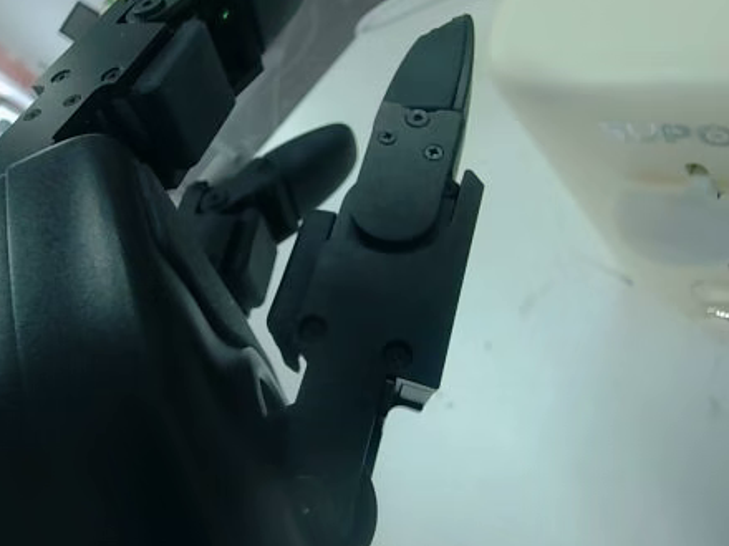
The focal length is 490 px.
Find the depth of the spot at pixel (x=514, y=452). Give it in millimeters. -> 248
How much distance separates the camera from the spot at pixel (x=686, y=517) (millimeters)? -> 203
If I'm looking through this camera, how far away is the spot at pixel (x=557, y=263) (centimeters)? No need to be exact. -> 28
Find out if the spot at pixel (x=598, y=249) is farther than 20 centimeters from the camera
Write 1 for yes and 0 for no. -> 1
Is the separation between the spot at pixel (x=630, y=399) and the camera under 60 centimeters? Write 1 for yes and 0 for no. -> 1
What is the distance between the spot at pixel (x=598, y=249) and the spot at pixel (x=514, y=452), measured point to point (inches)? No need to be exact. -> 4
